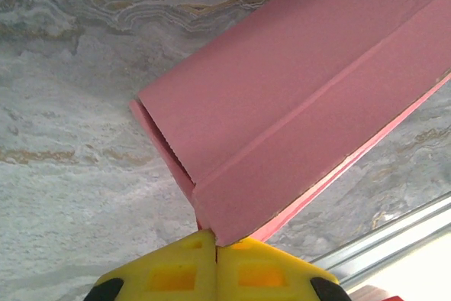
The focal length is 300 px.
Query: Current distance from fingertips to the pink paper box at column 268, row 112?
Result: Estimated at 4.8 cm.
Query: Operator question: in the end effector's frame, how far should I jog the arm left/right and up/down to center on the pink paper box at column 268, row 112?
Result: It's 1.9 cm to the right and 3.3 cm up.
